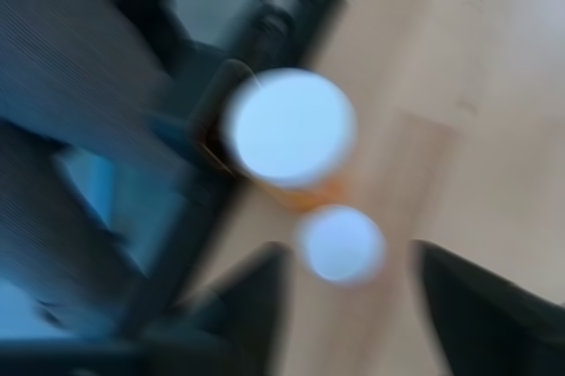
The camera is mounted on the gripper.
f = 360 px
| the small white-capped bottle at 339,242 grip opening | 27 mm |
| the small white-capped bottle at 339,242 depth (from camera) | 125 mm |
